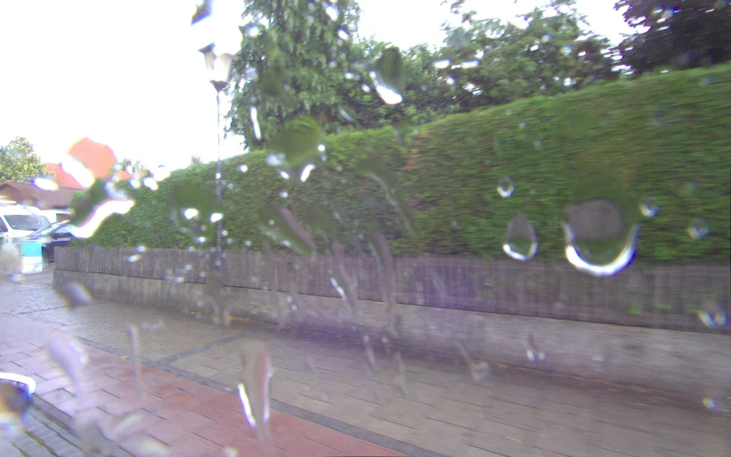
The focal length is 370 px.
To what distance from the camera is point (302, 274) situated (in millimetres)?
5246

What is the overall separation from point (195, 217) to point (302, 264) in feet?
8.59

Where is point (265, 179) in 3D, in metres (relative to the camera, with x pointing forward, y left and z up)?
(5.53, 1.49, 0.79)

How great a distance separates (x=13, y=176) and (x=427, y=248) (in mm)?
31383

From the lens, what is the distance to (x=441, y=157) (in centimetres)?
408

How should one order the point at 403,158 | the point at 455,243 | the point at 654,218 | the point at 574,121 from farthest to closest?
the point at 403,158
the point at 455,243
the point at 574,121
the point at 654,218

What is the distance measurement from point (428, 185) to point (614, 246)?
5.93 feet

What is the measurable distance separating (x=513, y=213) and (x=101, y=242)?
9.24 metres

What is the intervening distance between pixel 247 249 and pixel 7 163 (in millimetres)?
29129

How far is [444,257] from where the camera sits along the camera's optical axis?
412cm

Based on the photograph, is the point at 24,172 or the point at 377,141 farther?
the point at 24,172

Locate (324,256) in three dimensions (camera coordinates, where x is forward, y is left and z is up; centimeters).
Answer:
(500, 55, -27)

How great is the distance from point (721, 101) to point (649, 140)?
0.49m

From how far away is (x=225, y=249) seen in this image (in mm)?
6161

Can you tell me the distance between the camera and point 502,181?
3.68m

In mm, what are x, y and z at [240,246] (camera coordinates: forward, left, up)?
(5964, 2011, -177)

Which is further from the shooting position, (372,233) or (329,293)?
(329,293)

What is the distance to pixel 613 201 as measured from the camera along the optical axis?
3179mm

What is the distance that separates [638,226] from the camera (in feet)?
10.2

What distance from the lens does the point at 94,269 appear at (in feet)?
29.1

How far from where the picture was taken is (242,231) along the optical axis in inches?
232

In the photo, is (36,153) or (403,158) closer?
(403,158)

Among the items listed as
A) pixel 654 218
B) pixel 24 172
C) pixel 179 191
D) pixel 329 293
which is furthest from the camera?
pixel 24 172
